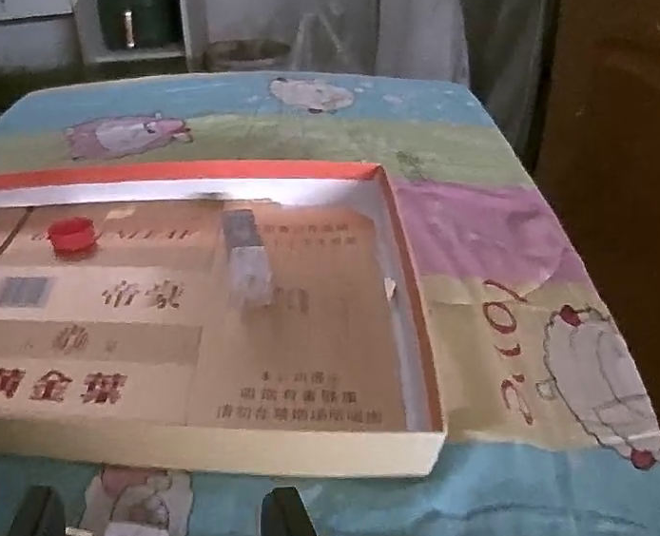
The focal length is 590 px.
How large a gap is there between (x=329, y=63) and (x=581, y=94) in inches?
24.24

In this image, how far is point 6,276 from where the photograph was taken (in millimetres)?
323

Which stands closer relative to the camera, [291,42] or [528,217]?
[528,217]

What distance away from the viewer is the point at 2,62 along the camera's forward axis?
1789 mm

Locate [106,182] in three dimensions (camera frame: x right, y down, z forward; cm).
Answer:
(-15.5, -6.3, 39.3)

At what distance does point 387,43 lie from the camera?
58.74 inches

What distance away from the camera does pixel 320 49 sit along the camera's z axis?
1332 mm

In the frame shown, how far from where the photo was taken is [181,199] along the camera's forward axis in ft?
1.33

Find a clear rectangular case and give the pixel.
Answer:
[245, 260]

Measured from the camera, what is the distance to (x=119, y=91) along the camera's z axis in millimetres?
615

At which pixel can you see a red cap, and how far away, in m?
(71, 234), 0.348 m

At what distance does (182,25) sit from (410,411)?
5.368 feet

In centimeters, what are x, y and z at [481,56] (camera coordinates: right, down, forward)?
(46.2, -60.5, 158.5)

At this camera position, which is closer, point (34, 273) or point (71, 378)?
point (71, 378)

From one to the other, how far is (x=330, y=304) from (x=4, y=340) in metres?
0.18

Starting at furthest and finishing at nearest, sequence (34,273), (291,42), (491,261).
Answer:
1. (291,42)
2. (491,261)
3. (34,273)

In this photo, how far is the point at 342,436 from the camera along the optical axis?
0.22 metres

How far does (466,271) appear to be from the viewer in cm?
36.8

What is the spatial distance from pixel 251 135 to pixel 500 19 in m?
1.28
